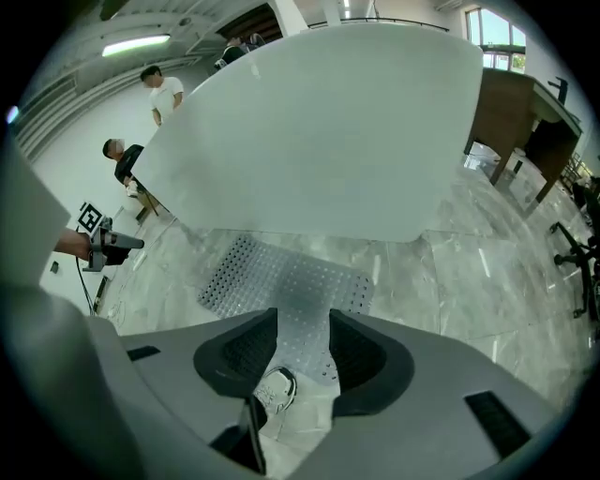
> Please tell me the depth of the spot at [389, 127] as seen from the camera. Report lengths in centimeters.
19.4 cm
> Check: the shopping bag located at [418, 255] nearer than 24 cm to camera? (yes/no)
no shopping bag in this image
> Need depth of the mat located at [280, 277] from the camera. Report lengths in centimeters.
49.7 cm
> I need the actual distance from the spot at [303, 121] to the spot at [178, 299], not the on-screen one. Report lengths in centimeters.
91.4 cm
